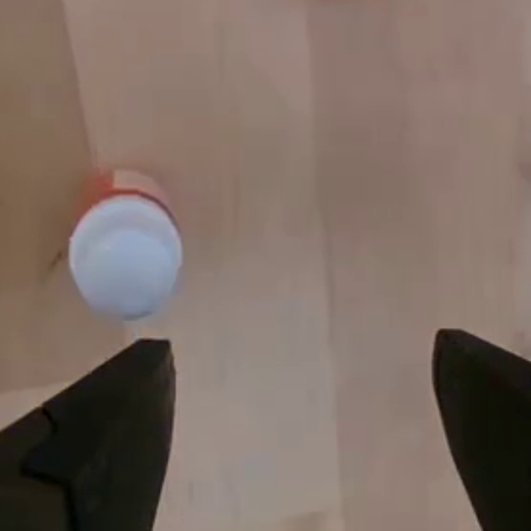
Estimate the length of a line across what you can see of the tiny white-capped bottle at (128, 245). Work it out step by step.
Physical size: about 1.6 cm
Opposite edges: (78, 224), (180, 267)
Size in pixels = sqrt((180 - 78)^2 + (267 - 224)^2) = 111 px
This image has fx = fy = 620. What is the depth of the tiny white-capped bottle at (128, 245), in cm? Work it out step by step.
Depth = focal length * physical size / size in pixels = 620 * 1.6 / 111 = 8.9 cm
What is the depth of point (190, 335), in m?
0.136
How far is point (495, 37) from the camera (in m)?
0.130
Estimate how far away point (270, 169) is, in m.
0.129
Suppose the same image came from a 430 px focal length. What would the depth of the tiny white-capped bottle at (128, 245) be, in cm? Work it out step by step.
Depth = focal length * physical size / size in pixels = 430 * 1.6 / 111 = 6.2 cm
